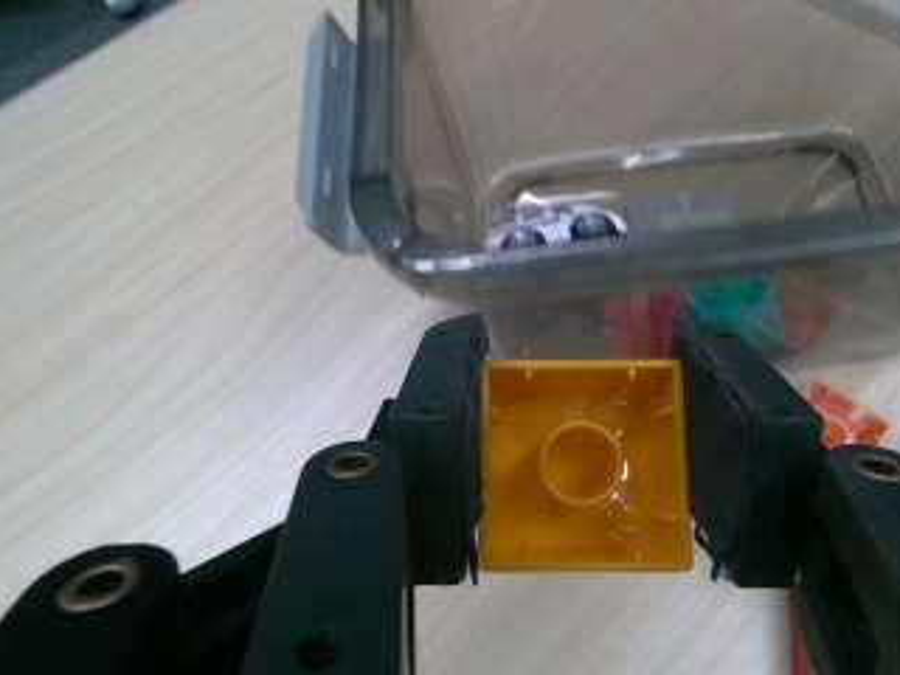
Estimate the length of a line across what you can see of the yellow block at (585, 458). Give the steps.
Physical size ≈ 3.1 cm
Opposite edges: (585, 361), (585, 569)
Size in pixels = 569 - 361 = 208 px
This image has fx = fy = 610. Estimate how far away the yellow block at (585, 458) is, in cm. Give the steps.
Distance = focal length * physical size / size in pixels = 610 * 3.1 / 208 = 9.1 cm
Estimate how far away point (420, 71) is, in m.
0.218
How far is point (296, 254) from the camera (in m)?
0.301
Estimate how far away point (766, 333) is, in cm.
20.5
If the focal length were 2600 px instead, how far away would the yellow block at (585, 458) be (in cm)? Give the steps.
Distance = focal length * physical size / size in pixels = 2600 * 3.1 / 208 = 38.8 cm
